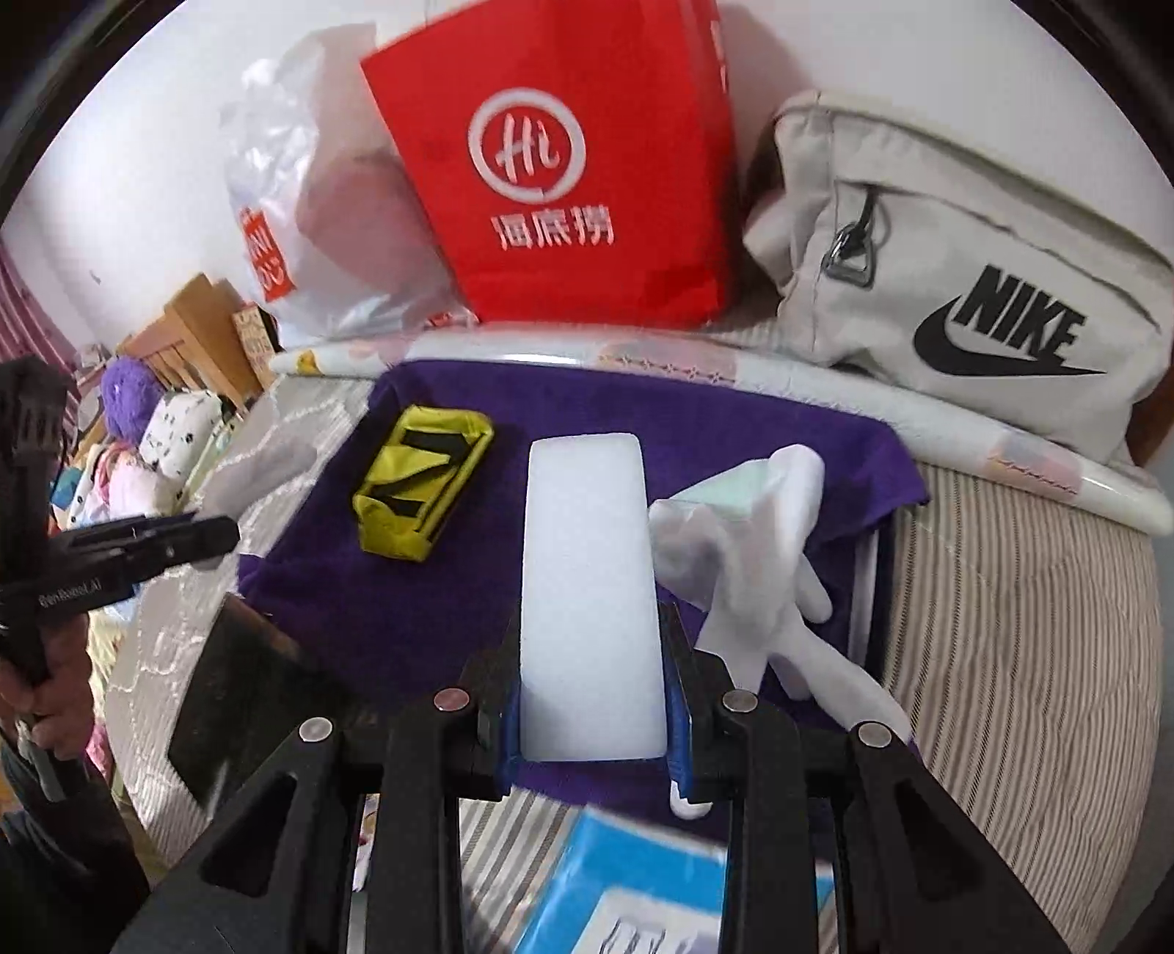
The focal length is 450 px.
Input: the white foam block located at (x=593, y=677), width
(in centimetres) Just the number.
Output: 2.9
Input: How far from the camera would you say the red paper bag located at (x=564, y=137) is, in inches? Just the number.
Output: 8.3
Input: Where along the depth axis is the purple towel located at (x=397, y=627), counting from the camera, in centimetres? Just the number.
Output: 22.1
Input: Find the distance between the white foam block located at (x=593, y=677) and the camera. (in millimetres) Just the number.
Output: 88
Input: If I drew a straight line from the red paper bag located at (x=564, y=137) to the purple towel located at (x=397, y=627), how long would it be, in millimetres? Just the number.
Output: 304
